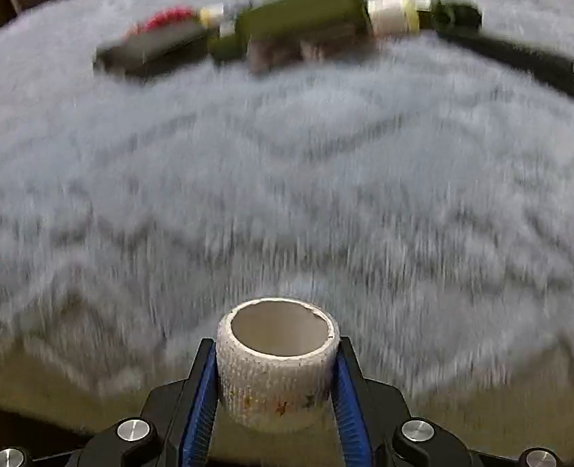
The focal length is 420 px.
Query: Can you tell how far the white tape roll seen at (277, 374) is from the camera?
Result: The white tape roll seen at (277, 374) sits about 97 mm away.
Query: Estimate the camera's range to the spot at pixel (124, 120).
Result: Roughly 210 mm from the viewpoint.
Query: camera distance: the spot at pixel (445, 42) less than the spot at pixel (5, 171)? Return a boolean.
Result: false
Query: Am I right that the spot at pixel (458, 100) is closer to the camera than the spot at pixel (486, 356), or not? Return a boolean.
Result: false
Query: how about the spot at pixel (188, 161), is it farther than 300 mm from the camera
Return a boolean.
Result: false
